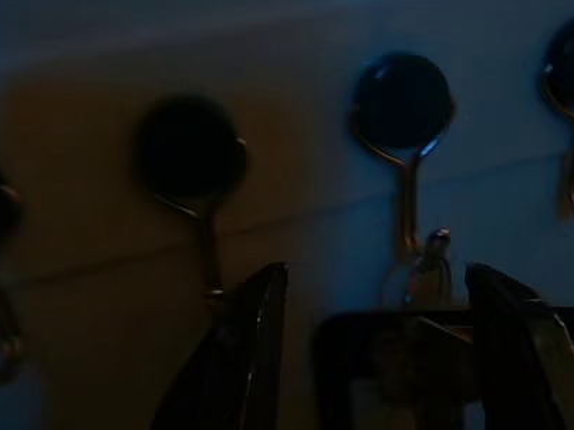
Camera-wise, the surface at column 443, row 280 or the surface at column 283, row 33, which is closer?
A) the surface at column 283, row 33 B) the surface at column 443, row 280

A

Camera-wise, the surface at column 205, row 267 or the surface at column 475, row 276, which is closer?
A) the surface at column 205, row 267 B) the surface at column 475, row 276

B

How far away does the keys seen at column 429, row 364 sit from the point where this was shot?
A) 8 cm B) 13 cm

B

Estimate depth: the hooks seen at column 404, row 115.
A) 12 cm B) 7 cm

A

30 cm: is the surface at column 216, row 261 farther than that from the camera?
A) No B) Yes

A

Is the surface at column 551, row 64 more distant from the camera than 30 cm?
A) No B) Yes

A

What's the distance to the surface at column 33, row 318 from the camera position?
A) 21 cm B) 12 cm

B

